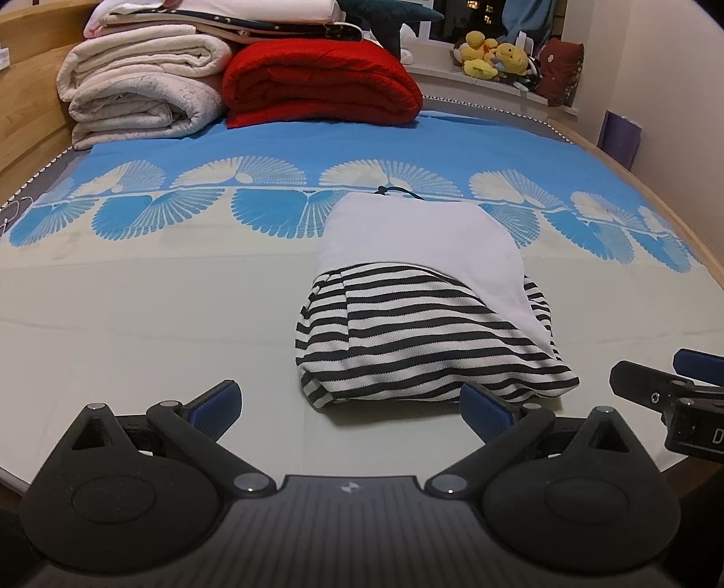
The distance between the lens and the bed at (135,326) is 0.336m.
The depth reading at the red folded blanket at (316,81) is 0.762m.
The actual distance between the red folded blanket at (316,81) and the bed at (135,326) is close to 0.772m.
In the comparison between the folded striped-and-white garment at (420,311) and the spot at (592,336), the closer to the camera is the folded striped-and-white garment at (420,311).
